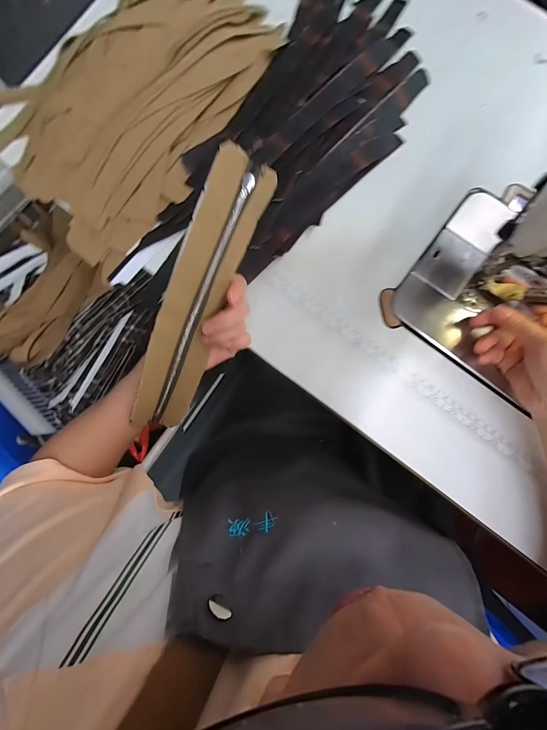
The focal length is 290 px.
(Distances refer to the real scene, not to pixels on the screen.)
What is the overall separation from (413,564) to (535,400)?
18.8cm

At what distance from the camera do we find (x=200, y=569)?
0.571 feet

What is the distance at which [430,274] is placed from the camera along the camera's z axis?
1.054 ft

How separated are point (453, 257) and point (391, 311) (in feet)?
0.302

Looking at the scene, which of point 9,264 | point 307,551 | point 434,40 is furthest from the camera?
point 9,264

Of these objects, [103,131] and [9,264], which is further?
[9,264]

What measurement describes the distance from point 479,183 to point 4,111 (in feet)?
1.866

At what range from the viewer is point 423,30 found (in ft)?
1.115

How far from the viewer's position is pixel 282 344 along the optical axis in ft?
1.054

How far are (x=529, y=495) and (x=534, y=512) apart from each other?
1.8cm

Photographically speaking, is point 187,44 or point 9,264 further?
point 9,264

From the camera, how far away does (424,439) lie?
307 mm

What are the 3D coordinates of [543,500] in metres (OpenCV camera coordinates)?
(0.279, 0.139, 0.296)

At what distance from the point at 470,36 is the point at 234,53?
28.4 cm

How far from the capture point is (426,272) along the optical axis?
32.1cm

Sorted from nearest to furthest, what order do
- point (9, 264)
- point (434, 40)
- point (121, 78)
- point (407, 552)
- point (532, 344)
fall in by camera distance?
point (407, 552), point (532, 344), point (121, 78), point (434, 40), point (9, 264)

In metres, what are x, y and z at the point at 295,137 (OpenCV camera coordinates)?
(0.023, -0.242, 0.306)

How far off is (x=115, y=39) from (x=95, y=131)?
101 mm

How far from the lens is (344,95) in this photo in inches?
12.13

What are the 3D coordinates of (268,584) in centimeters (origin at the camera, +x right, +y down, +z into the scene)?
(-0.3, 13.8, 18.1)

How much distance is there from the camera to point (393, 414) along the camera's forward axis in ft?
1.026

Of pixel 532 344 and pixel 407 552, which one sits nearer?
pixel 407 552

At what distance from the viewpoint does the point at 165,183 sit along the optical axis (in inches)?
12.71
